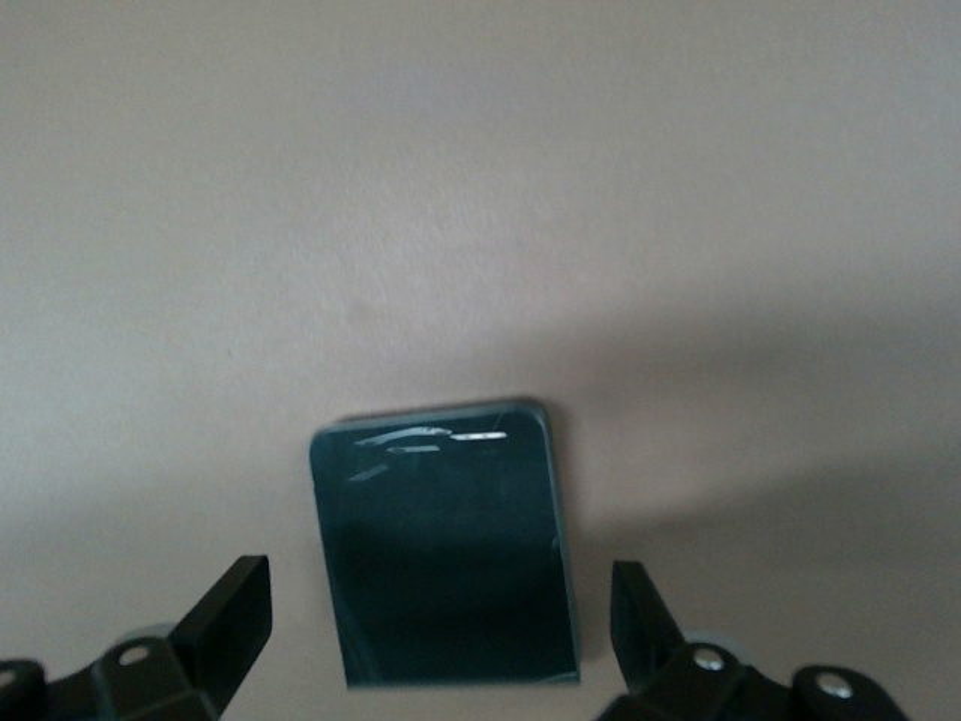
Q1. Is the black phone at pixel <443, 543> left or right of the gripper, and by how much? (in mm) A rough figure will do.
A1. left 1

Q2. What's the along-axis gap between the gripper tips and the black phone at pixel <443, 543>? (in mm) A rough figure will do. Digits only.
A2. 9

